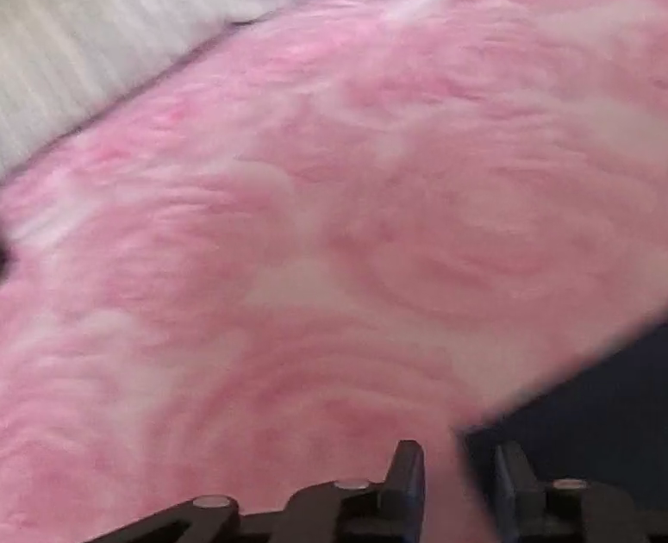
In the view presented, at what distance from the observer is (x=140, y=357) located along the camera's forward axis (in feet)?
0.805

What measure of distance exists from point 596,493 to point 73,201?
349mm

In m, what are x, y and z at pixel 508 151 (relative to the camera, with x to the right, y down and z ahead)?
(0.072, -0.051, 0.262)

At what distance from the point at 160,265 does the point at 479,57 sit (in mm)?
197

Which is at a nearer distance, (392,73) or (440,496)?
(440,496)

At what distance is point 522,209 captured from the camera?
0.763 feet

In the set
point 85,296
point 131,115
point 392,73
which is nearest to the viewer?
point 85,296

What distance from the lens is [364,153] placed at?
29.3 cm

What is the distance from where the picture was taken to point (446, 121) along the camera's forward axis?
0.292 meters

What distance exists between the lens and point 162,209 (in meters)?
0.318

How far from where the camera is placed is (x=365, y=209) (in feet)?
0.861

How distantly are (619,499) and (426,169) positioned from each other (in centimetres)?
19.9

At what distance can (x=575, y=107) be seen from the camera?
0.889 feet

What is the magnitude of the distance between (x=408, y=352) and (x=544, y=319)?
1.73 inches

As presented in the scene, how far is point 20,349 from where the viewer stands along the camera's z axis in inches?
11.12

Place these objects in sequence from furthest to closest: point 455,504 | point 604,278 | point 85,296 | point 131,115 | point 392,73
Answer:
point 131,115 > point 392,73 > point 85,296 > point 604,278 > point 455,504

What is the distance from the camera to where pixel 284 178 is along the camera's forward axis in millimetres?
299

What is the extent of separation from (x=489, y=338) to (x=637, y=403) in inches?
2.04

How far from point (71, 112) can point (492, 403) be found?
1.261 ft

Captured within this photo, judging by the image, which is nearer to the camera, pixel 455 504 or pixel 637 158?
pixel 455 504

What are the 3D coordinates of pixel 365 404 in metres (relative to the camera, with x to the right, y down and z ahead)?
(0.009, 0.040, 0.192)

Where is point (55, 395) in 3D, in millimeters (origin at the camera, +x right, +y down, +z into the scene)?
(-118, 49, 249)

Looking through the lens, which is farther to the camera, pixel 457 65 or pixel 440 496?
pixel 457 65
